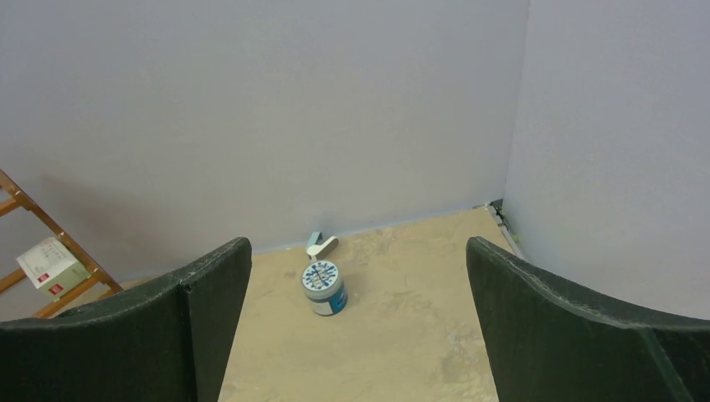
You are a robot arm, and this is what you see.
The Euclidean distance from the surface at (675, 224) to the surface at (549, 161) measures 216mm.
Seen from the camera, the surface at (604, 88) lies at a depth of 395mm.
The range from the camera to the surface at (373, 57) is 521mm.
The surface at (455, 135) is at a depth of 626mm.
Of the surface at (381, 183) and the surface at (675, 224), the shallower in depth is the surface at (675, 224).
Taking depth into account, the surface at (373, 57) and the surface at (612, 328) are 516mm apart.
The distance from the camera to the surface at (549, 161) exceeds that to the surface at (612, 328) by 473mm.
